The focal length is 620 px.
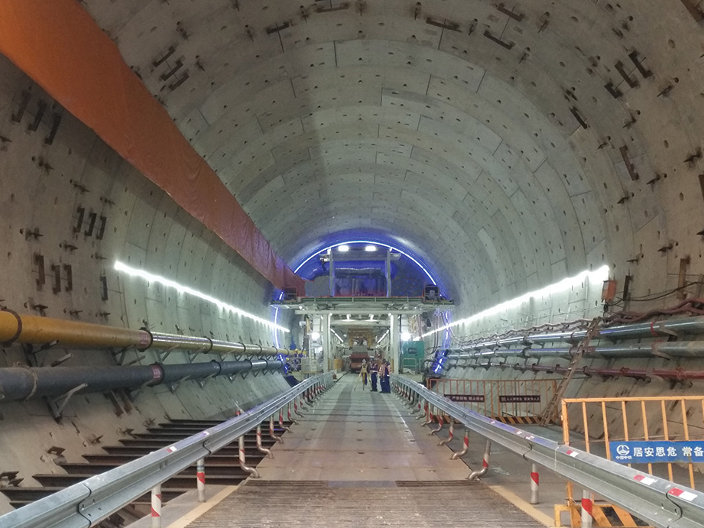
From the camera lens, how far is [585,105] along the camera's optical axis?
37.1ft

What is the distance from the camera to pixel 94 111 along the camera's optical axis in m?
7.80

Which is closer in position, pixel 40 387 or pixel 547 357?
pixel 40 387

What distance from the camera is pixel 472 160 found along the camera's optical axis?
17041 millimetres

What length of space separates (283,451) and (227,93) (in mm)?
7151

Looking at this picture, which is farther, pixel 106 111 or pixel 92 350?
pixel 92 350

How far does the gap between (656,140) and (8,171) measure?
972cm

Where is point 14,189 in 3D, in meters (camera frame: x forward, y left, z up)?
(8.40, 4.71, 1.03)

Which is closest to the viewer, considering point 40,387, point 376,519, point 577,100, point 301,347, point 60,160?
point 376,519

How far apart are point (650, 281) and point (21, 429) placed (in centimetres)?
1046

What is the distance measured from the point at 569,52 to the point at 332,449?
7.57m

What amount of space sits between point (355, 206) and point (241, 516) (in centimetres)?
2198

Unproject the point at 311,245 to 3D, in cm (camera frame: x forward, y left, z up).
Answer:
(3312, 218, 98)

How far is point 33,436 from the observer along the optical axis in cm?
792

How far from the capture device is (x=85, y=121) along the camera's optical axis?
24.8 ft

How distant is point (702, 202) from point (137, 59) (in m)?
8.87

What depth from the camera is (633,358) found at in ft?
37.8

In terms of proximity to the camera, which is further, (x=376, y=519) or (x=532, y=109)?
(x=532, y=109)

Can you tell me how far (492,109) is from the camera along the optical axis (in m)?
13.8

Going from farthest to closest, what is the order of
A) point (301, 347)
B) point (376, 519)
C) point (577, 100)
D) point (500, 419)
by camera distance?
point (301, 347)
point (500, 419)
point (577, 100)
point (376, 519)

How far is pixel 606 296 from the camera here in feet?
43.0

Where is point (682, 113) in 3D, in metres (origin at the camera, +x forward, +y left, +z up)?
(9.28, -4.77, 2.18)

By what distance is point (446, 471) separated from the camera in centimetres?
805
